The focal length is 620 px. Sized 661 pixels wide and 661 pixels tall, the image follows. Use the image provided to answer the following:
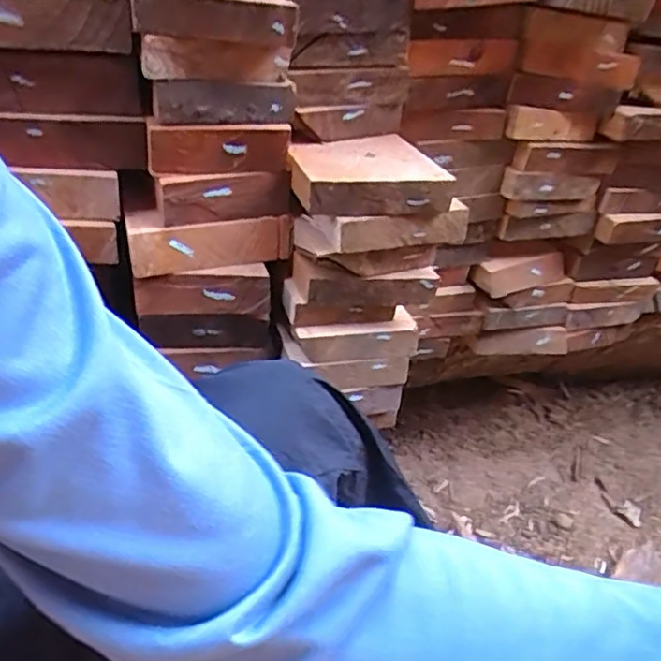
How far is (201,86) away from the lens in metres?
0.502

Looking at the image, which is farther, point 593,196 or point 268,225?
point 593,196

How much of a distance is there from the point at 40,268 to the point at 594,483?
93.8cm

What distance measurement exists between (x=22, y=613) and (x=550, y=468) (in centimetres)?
81.0

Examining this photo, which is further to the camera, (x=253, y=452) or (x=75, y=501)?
(x=253, y=452)

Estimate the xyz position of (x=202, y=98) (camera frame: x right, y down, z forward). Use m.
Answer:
(-0.104, -0.187, 0.507)

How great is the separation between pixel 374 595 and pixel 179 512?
0.090 m

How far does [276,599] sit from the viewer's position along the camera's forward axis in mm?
226

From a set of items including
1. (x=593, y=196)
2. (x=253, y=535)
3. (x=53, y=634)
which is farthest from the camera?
(x=593, y=196)

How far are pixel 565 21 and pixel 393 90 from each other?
22.2 centimetres

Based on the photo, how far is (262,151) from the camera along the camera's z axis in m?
0.552

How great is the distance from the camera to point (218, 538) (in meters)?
0.219

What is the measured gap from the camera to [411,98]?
62.3 centimetres

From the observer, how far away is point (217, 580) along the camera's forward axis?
8.55 inches

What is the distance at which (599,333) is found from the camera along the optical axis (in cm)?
85.5

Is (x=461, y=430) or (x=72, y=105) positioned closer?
(x=72, y=105)

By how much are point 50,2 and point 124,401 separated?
398 millimetres

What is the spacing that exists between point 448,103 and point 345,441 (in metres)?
0.432

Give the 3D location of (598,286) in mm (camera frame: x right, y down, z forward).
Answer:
(350, -57, 837)

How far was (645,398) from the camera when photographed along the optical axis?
113.2cm

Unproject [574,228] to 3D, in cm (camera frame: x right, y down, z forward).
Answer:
(29.3, -12.2, 77.4)

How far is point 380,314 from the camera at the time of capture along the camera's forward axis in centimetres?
61.1

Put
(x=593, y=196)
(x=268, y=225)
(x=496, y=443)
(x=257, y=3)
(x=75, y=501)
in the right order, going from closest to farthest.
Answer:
(x=75, y=501)
(x=257, y=3)
(x=268, y=225)
(x=593, y=196)
(x=496, y=443)
